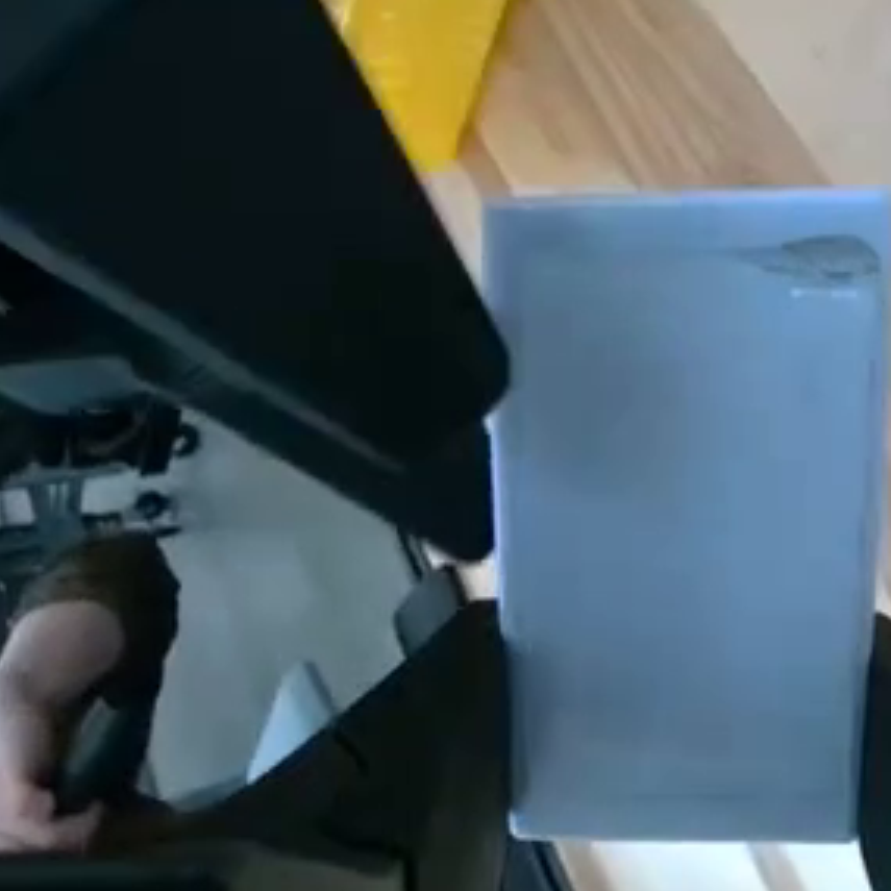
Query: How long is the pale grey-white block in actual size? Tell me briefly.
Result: Around 5.8 centimeters long.
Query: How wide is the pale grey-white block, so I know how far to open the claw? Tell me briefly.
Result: Looks like 3.3 centimeters.
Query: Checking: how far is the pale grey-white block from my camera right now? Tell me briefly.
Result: About 8.8 centimeters.
